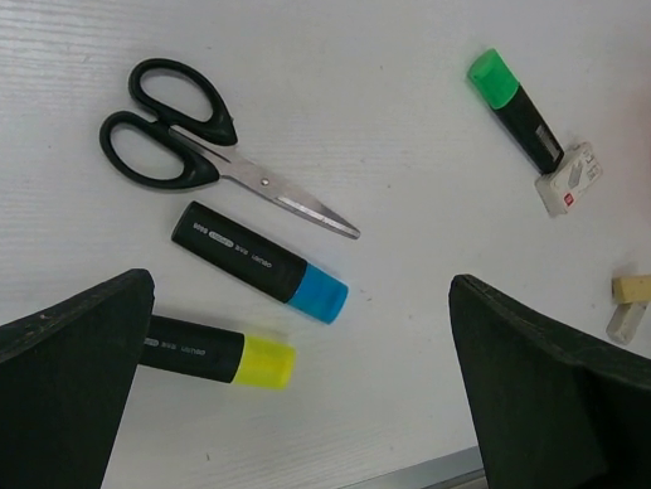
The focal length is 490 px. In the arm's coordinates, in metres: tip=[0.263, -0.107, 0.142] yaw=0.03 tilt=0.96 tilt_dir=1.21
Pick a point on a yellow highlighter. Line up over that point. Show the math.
Yellow highlighter: at (190, 349)
Spot straight below the gripper: (197, 253)
Error right in the picture ≈ -0.004 m
Error up in the picture ≈ -0.049 m
Picture right, in the arm's axes = (cos(yaw), sin(yaw)) = (cos(0.03), sin(0.03)) = (1.000, 0.030)
Picture up, in the arm's axes = (-sin(yaw), cos(yaw)) = (-0.030, 1.000)
Move = error right × picture right + error up × picture up = -0.004 × (1.000, 0.030) + (-0.049) × (-0.030, 1.000) = (-0.003, -0.049) m
Target = tip + move = (0.263, -0.107) + (-0.003, -0.049) = (0.260, -0.156) m
Length of the move = √((-0.003)² + (-0.049)²) = 0.049 m
Lined up to begin with (within 0.02 m)? 0.049 ≥ 0.02, so no
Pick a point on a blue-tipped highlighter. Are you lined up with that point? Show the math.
Blue-tipped highlighter: at (280, 274)
Spot straight below the gripper: (197, 253)
Error right in the picture ≈ 0.044 m
Error up in the picture ≈ -0.012 m
Picture right, in the arm's axes = (cos(yaw), sin(yaw)) = (cos(0.03), sin(0.03)) = (1.000, 0.030)
Picture up, in the arm's axes = (-sin(yaw), cos(yaw)) = (-0.030, 1.000)
Move = error right × picture right + error up × picture up = 0.044 × (1.000, 0.030) + (-0.012) × (-0.030, 1.000) = (0.044, -0.011) m
Target = tip + move = (0.263, -0.107) + (0.044, -0.011) = (0.307, -0.118) m
Length of the move = √(0.044² + (-0.011)²) = 0.045 m
Lined up (within 0.02 m)? 0.045 ≥ 0.02, so no
